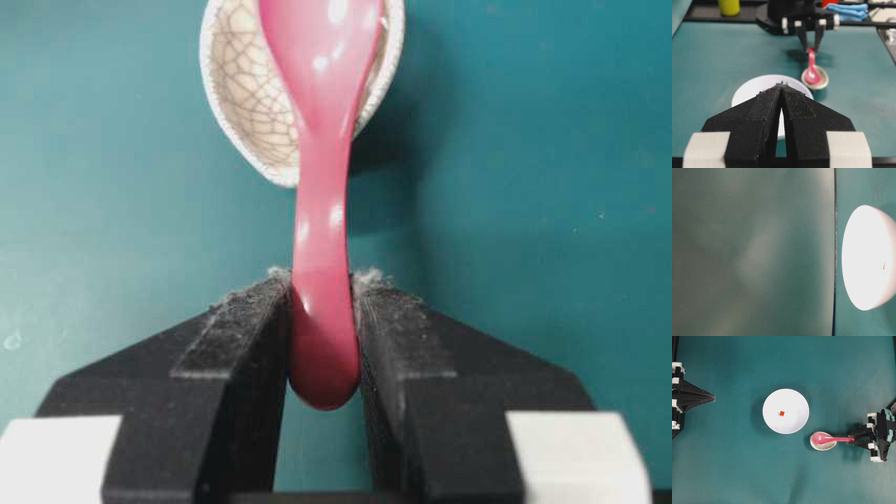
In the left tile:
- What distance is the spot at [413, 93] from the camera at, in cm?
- Close to 22.5 cm.
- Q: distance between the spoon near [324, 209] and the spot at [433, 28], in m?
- They're about 0.102 m apart.
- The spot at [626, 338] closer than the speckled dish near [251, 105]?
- Yes.
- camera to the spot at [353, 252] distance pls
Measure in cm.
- Depth: 20.5 cm.
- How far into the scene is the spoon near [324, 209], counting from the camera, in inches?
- It's about 6.6 in away.
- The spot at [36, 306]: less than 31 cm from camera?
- Yes.
